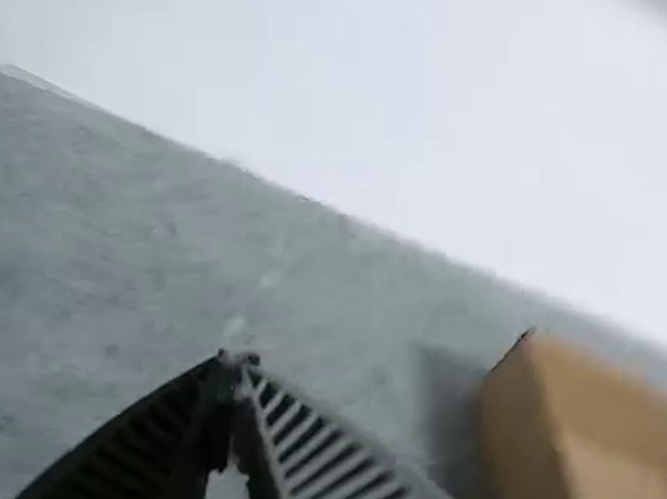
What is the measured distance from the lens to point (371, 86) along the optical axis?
45.1 cm

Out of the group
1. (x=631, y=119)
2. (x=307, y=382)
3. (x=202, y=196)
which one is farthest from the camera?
(x=631, y=119)

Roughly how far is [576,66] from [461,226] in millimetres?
125

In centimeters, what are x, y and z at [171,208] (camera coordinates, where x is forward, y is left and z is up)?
(39.5, 9.2, 2.3)

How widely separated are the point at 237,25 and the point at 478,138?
171mm

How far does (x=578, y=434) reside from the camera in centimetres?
39.5

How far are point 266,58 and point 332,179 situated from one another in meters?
0.093

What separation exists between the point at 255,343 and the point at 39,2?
0.251m

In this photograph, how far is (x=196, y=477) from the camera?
0.106 m

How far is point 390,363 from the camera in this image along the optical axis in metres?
0.377

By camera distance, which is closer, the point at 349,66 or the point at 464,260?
the point at 349,66

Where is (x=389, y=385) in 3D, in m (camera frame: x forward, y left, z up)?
(0.360, -0.028, -0.069)

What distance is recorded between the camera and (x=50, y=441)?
23.9cm

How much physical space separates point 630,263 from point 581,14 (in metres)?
0.187

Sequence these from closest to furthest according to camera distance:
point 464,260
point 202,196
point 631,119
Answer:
point 202,196
point 631,119
point 464,260

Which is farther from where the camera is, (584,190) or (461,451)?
(584,190)

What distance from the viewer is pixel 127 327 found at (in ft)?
0.993

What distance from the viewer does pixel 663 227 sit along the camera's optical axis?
51.1 cm

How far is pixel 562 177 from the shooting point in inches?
19.29

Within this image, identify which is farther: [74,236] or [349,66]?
[349,66]

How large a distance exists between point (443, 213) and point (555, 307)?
114mm

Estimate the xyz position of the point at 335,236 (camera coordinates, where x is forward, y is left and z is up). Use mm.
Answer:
(463, -1, 8)

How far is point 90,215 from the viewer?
0.354 metres
